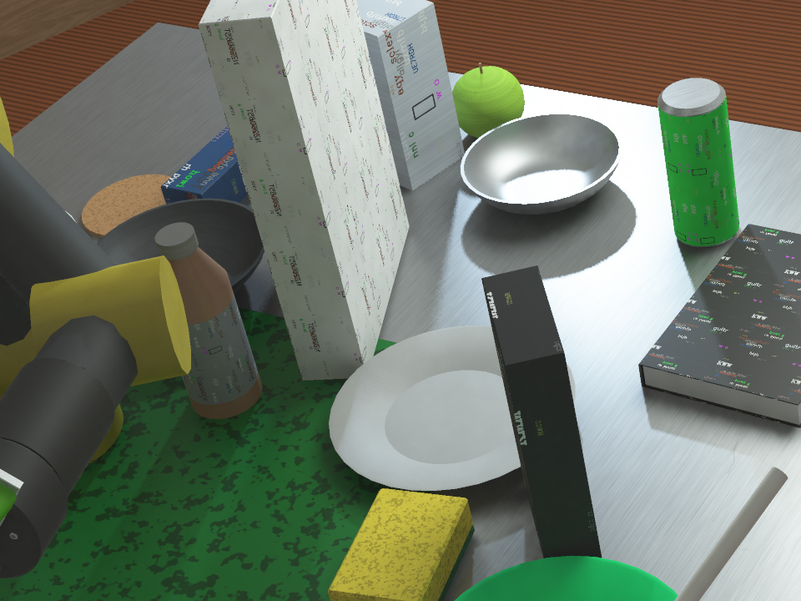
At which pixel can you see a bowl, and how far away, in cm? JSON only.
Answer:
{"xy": [541, 162], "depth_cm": 164.6}

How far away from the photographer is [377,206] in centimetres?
150.8

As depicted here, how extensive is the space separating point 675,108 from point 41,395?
0.578 metres

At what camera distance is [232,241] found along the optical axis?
5.329 feet

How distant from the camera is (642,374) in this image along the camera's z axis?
137.7 cm

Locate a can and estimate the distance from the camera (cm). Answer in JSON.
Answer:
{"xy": [698, 162], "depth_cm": 145.1}

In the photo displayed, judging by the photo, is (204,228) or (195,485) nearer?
(195,485)

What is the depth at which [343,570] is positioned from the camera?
1242 mm

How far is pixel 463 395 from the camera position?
1407 mm

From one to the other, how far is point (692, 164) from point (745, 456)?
26.3 centimetres

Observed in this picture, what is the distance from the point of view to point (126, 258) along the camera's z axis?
1629mm

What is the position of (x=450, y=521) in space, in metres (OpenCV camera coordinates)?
(0.034, 0.150, 1.260)

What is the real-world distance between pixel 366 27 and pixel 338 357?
0.309 meters

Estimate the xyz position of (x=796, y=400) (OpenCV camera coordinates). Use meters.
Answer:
(0.279, 0.070, 1.306)

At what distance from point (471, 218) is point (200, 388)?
310 mm

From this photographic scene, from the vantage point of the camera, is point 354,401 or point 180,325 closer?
point 180,325

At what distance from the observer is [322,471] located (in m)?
1.375

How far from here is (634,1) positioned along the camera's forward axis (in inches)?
144.83
